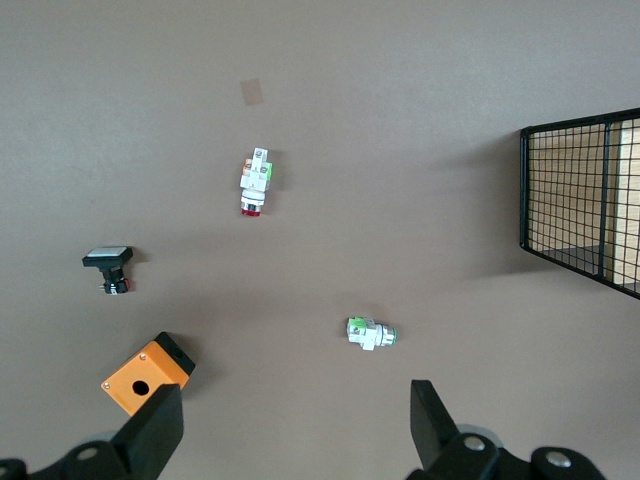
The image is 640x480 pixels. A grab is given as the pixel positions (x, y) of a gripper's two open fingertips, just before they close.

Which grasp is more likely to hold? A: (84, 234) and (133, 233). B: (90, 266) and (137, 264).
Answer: B

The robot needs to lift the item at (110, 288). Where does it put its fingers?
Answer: [[98, 286], [136, 247]]

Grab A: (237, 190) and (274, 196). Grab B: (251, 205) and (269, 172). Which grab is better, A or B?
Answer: A

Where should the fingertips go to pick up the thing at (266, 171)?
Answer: [[237, 177], [277, 186]]

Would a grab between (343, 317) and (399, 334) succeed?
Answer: Yes

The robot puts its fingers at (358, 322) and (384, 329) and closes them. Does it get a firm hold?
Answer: No

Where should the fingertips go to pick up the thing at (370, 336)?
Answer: [[360, 353], [380, 308]]

